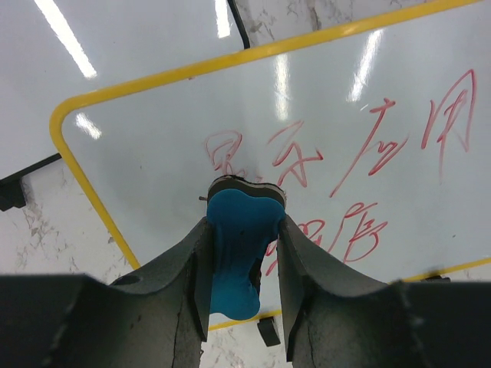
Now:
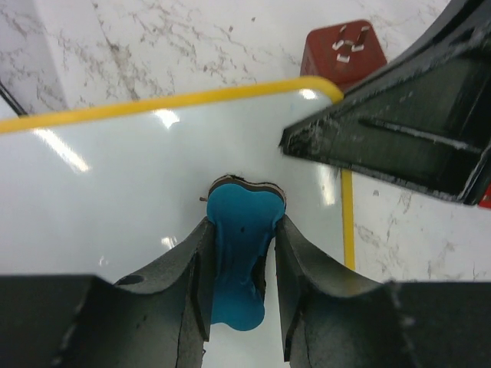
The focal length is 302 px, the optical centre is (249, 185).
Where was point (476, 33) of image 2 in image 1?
out of view
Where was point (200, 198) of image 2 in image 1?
moved
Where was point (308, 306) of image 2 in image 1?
on the gripper
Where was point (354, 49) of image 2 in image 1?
out of view
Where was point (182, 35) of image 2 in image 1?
out of view
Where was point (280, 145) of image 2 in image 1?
moved
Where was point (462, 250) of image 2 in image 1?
out of view
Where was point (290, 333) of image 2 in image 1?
on the gripper
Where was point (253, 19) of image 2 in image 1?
out of view
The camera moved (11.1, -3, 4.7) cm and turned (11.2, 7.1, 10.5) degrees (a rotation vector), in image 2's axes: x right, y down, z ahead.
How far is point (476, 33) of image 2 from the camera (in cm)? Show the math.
In image 1: out of view, so can't triangulate
Depth by eye ≈ 11.0 cm
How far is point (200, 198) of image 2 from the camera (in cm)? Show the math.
In image 1: it moved, so can't triangulate
Depth by eye ≈ 14.6 cm
